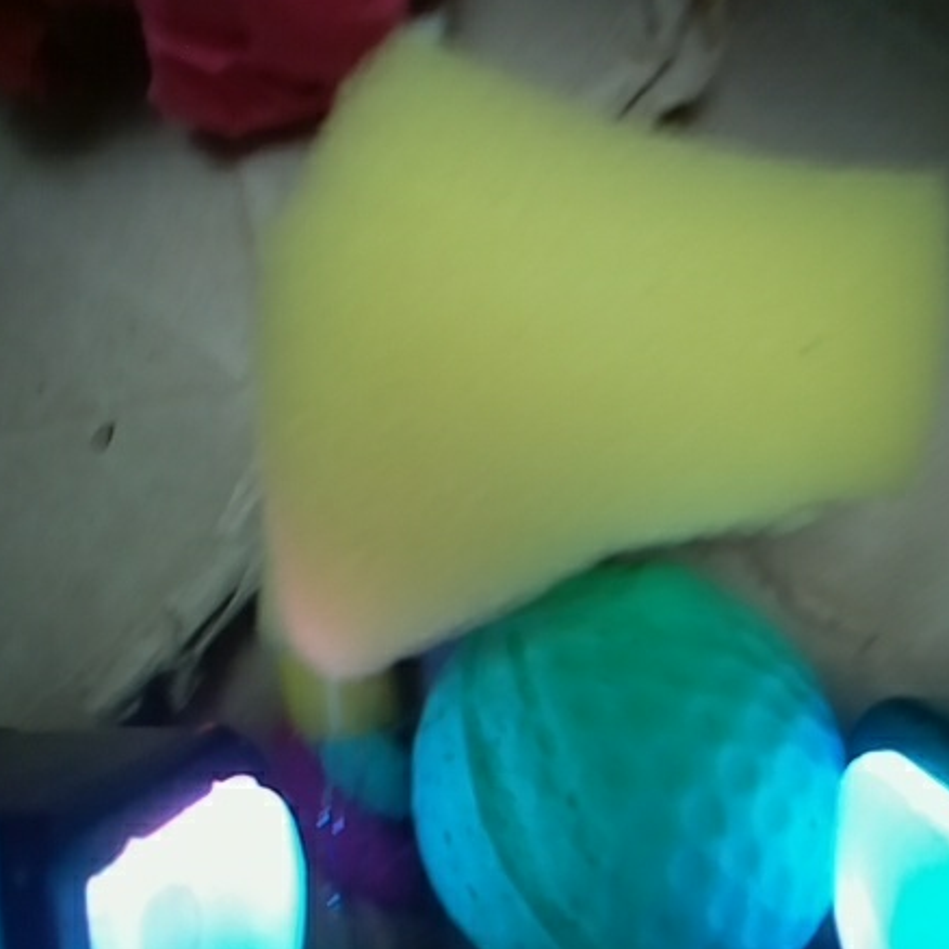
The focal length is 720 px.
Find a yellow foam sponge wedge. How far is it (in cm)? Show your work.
Position in the image: (581, 382)
Edges: (262, 331), (875, 491)
Size in pixels = √((875 - 262)² + (491 - 331)²) = 634 px
True size ≈ 4.9 cm
Distance from the camera = focal length · true size / size in pixels = 720 · 4.9 / 634 = 5.6 cm
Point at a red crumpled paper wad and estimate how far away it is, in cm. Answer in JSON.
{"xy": [237, 57], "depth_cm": 6.3}
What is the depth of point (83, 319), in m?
0.08
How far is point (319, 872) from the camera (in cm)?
7.7
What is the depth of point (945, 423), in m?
0.08
